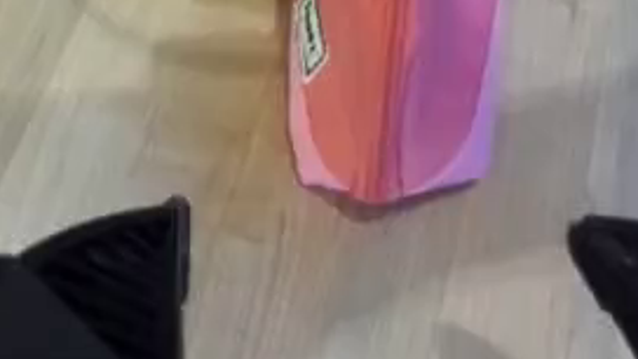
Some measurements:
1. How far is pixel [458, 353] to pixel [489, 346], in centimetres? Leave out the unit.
1.2
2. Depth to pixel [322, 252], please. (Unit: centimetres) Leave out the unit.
34.4
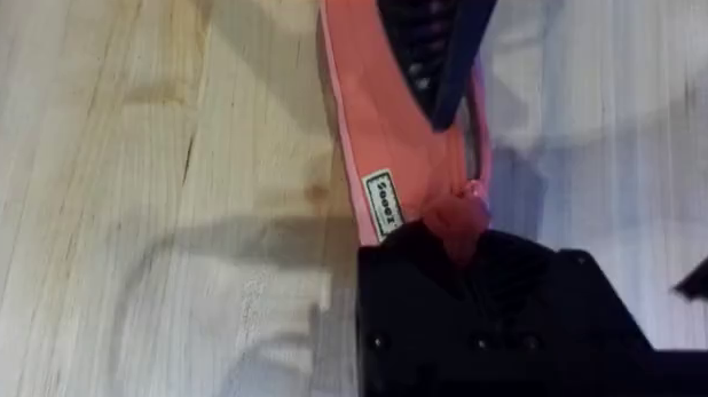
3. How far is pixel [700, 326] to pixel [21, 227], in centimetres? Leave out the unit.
42.7
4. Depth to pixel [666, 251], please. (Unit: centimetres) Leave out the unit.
27.8
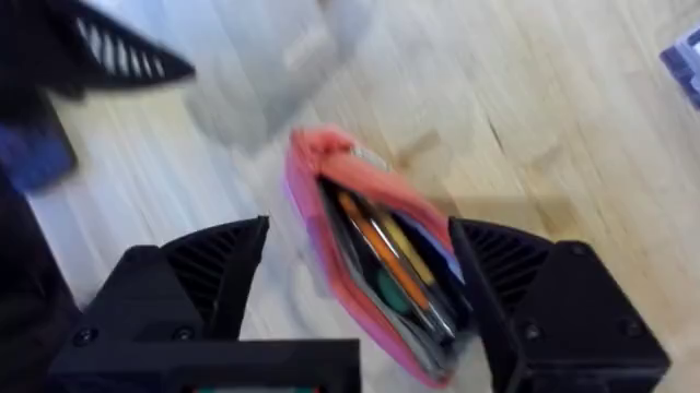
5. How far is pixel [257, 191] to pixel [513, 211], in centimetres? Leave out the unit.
23.9
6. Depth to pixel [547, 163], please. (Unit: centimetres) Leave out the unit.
35.4
